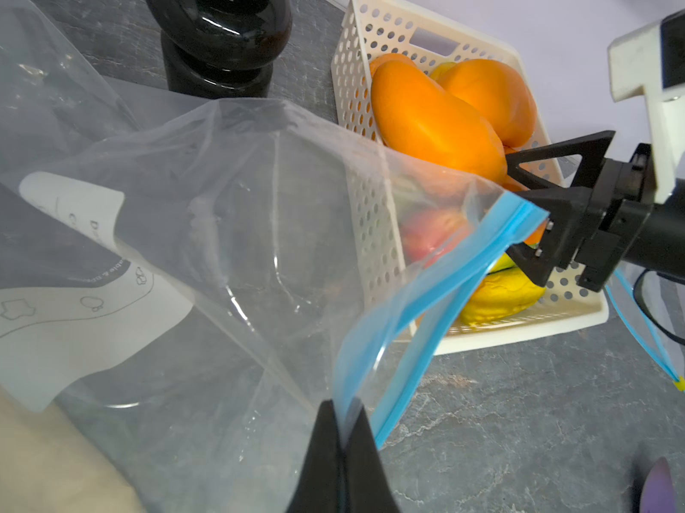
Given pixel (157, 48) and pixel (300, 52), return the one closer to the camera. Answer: pixel (157, 48)
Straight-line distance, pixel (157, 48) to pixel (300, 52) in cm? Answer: 15.5
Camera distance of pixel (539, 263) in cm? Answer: 20.5
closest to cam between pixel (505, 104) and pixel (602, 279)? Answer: pixel (602, 279)
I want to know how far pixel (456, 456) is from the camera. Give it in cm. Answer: 28.7
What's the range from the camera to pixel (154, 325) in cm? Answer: 21.0
